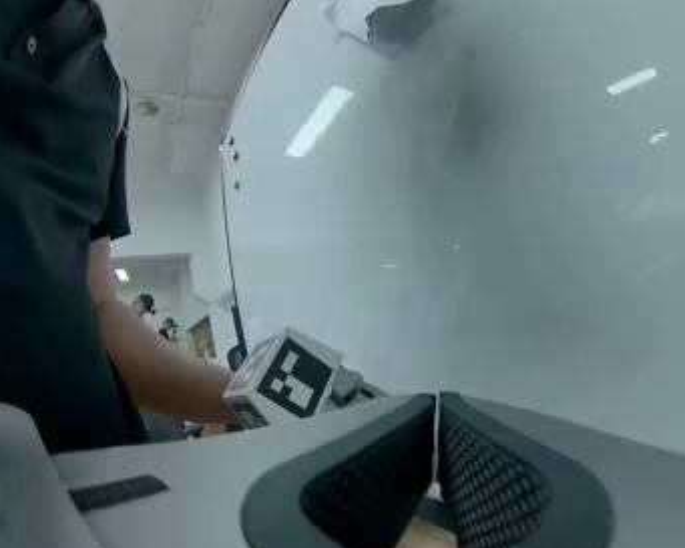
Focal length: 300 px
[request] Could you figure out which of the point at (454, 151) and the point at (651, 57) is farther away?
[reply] The point at (454, 151)
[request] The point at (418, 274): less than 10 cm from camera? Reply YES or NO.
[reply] NO
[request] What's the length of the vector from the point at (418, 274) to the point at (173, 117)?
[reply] 318.9 cm
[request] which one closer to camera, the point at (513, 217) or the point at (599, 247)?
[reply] The point at (599, 247)
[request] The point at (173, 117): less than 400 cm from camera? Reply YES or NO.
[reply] YES
